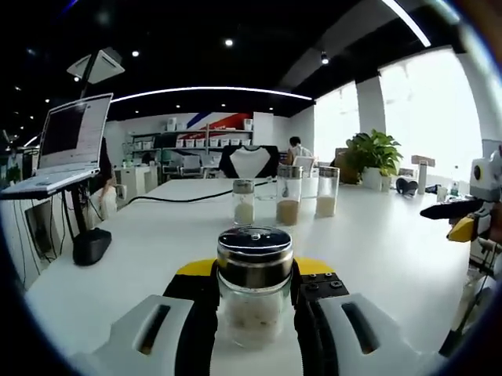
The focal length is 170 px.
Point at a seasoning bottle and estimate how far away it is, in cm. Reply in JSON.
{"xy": [290, 175], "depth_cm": 32.0}
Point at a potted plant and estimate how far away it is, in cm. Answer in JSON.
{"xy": [372, 154], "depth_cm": 76.2}
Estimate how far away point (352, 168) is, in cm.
89.3
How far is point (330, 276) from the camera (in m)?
0.074
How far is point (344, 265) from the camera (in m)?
0.187
